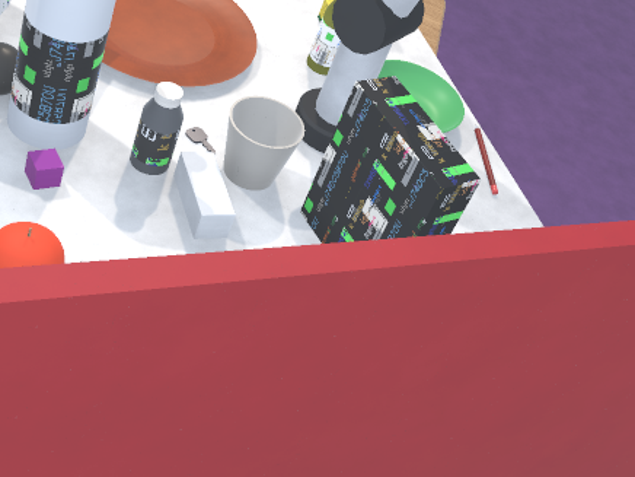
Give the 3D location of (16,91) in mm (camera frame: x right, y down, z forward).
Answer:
(-329, -162, 1210)

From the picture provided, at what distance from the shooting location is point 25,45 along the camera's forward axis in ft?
3.819

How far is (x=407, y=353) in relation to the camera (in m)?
0.665

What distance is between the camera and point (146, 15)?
1.469 meters

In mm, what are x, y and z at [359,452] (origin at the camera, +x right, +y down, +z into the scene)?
(29, 147, 747)

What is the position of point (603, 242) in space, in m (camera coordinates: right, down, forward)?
(0.177, 0.003, 0.657)

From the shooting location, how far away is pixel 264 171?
4.181 ft

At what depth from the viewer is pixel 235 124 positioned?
51.04 inches

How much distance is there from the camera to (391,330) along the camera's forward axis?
636mm

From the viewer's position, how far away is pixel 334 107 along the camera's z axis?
136.3 centimetres

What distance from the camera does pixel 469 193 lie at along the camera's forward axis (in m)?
1.121

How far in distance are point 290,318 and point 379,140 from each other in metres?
0.586

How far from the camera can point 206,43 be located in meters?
1.468

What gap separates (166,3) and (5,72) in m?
0.327

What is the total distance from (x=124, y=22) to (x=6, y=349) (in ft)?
3.246
